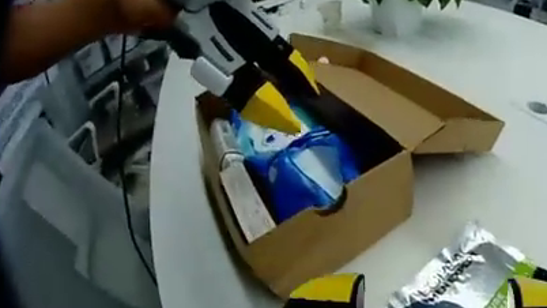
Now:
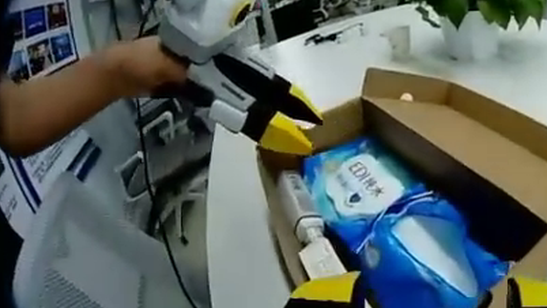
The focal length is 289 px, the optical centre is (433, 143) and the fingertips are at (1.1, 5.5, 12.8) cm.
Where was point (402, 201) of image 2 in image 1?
[304, 138]
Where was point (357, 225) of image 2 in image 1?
[267, 156]
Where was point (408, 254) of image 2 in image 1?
[299, 170]
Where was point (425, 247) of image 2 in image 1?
[314, 168]
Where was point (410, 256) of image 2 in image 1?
[299, 172]
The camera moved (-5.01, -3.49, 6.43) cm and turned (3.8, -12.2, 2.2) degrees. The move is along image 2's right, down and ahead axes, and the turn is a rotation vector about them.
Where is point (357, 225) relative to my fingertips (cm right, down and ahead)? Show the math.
In image 1: (267, 156)
Lens distortion: large, but it mostly cancels out here
With the camera's turn undone = (267, 156) rotated by (-3.8, 12.2, -2.2) degrees = (341, 178)
Shift in y = 178 - 225 = -47 px
Pixels from centre = 178 - 143 = 35 px
Depth = (focal length · move down - pixels from centre · move ahead) / shift = (289 · (-3.49) - 35 · 6.43) / (-47) = (-1008.61 - 225.05) / (-47) = -1233.66 / (-47) = 26.2 cm
Right of the camera ≈ -7.3 cm
Down from the camera ≈ 7.8 cm
From the fingertips = (right, down, depth) - fingertips = (-7.3, 7.8, 26.2) - (1.1, 5.5, 12.8) = (-8.4, 2.3, 13.4) cm
Would closing now pinch that exact spot? no
